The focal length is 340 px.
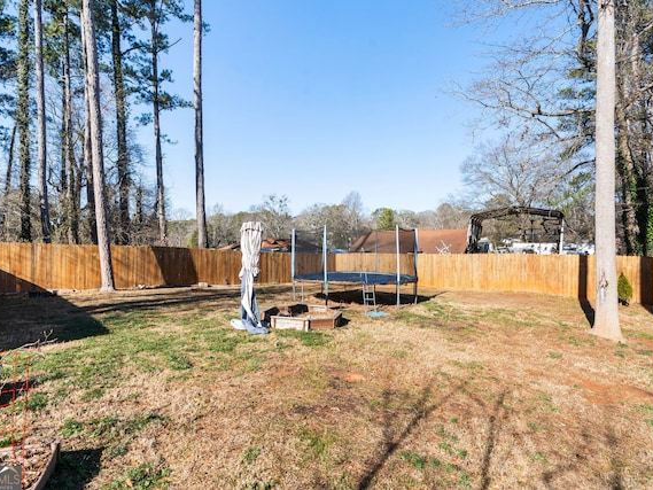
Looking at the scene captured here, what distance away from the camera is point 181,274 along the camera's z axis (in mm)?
12972

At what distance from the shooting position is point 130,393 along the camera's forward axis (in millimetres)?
3166

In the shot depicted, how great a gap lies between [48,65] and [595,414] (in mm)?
20240

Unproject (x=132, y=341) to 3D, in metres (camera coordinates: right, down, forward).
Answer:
(-2.85, 1.42, 4.86)

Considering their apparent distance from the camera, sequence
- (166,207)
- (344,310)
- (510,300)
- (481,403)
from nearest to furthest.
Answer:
1. (481,403)
2. (344,310)
3. (510,300)
4. (166,207)

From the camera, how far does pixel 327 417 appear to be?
2.91 metres

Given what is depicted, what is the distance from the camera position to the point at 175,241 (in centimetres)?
3202

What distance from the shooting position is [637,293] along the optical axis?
1011 centimetres

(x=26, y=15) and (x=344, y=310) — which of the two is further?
(x=26, y=15)

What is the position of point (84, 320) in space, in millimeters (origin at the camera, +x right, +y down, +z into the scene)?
(-4509, 1410, 6128)

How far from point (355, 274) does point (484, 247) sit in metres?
15.4

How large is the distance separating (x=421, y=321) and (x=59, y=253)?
10.8 metres

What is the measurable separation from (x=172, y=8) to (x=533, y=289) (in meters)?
19.3

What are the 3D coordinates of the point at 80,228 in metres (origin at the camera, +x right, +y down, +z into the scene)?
(-11.19, -0.73, 15.00)

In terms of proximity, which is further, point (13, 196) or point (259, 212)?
point (259, 212)

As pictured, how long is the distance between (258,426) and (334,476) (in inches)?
31.5

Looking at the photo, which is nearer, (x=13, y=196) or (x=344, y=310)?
(x=344, y=310)

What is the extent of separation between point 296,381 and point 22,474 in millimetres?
2316

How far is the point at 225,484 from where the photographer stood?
6.64 feet

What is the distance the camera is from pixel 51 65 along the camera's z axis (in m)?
14.2

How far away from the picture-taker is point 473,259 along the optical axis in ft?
46.0

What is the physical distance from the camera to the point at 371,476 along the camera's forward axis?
219cm

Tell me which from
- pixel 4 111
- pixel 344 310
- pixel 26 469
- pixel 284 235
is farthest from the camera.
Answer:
pixel 284 235
